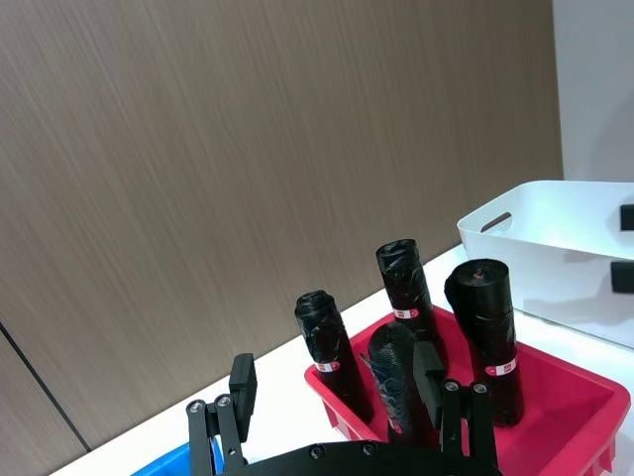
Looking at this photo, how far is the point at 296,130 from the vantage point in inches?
22.33

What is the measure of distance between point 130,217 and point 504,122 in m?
0.681

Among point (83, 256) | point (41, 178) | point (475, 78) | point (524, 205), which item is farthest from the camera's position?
point (475, 78)

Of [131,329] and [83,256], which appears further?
[131,329]

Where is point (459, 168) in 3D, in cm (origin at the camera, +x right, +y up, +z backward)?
(26.0, 11.8, -72.0)

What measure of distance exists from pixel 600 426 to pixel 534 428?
97 millimetres

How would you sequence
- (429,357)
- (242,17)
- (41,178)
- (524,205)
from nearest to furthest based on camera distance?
(429,357) → (41,178) → (242,17) → (524,205)

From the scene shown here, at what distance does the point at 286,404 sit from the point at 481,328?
282 millimetres

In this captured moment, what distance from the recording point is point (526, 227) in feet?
2.081

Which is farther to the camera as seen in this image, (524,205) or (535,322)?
(524,205)

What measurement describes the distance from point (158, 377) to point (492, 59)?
769 millimetres

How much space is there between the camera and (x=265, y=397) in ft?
1.709

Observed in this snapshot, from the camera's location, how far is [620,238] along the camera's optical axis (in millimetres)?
551

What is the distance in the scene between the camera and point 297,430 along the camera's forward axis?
17.92 inches

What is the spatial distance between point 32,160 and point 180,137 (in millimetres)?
164

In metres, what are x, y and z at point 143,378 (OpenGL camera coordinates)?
(-0.241, -0.201, -0.532)

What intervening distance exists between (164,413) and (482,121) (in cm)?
72.2

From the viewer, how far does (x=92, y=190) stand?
1.528 feet

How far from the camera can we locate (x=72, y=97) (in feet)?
1.445

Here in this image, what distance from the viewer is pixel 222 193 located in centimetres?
53.6

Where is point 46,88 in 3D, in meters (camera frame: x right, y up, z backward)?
(-0.302, 0.159, -0.428)

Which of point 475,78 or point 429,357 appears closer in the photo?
point 429,357

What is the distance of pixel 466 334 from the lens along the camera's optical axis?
13.61 inches
